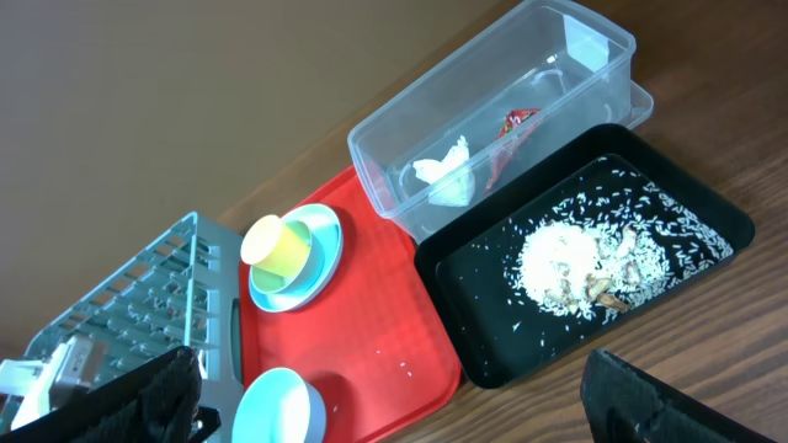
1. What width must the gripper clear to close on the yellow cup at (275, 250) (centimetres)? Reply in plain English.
A grasp on the yellow cup at (275, 250) requires a jaw opening of about 6.6 cm.
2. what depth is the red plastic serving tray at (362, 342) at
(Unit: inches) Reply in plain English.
From where the picture was taken, the red plastic serving tray at (362, 342) is about 19.3 in away.
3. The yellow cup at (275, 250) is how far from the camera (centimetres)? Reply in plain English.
Looking through the camera, the yellow cup at (275, 250) is about 53.3 cm away.
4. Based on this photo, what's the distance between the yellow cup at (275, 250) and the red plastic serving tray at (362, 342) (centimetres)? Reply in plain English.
The 3D distance between the yellow cup at (275, 250) and the red plastic serving tray at (362, 342) comes to 16.8 cm.
